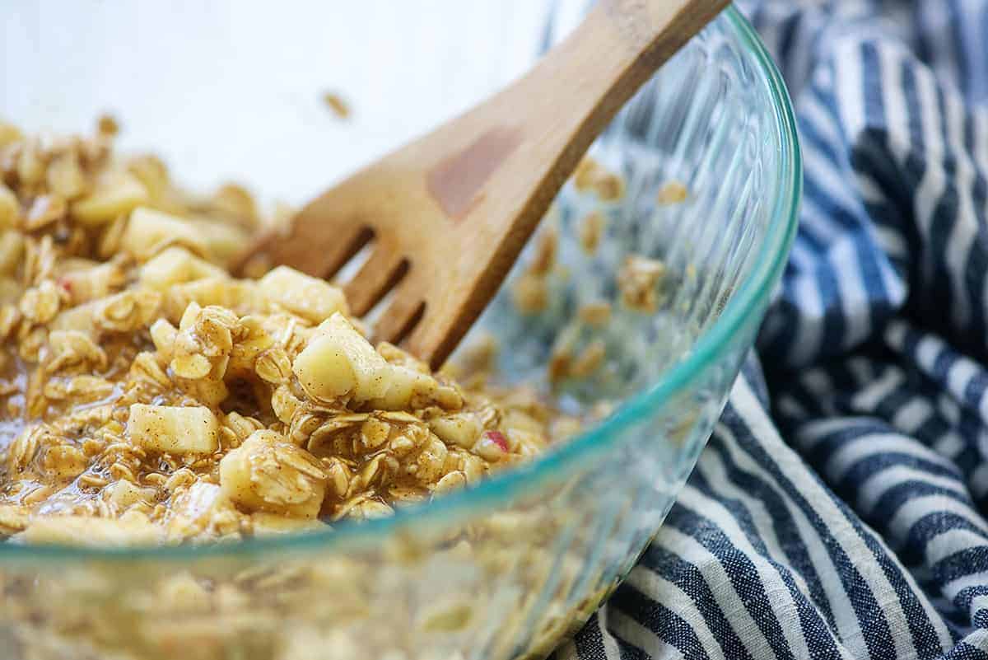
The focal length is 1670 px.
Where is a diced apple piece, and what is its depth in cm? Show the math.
Location: (92, 531)
Edge pixels: (16, 535), (160, 531)
Apparent span = sqrt((160 - 16)^2 + (535 - 531)^2) = 144 px
Real span ≈ 2.1 cm
Distance = focal length * real span / apparent span = 1670 * 2.1 / 144 = 24.4 cm
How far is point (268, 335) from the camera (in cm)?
28.7
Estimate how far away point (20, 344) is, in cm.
31.5
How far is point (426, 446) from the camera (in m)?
0.275
